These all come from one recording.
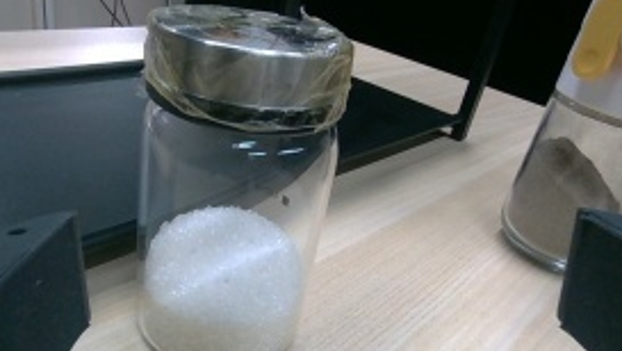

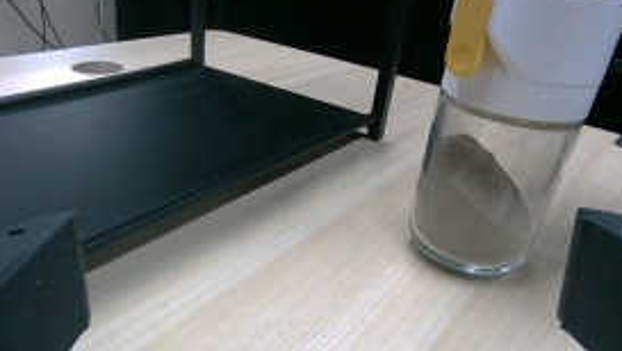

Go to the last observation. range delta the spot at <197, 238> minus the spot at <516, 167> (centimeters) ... 3
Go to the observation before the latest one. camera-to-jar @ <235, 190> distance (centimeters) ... 11
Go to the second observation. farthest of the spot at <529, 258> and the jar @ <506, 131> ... spot at <529, 258>
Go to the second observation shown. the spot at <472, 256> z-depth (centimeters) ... 20
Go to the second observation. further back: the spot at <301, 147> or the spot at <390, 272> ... spot at <301, 147>
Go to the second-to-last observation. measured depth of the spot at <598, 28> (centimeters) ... 17
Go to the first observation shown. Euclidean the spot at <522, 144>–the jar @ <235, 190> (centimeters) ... 31
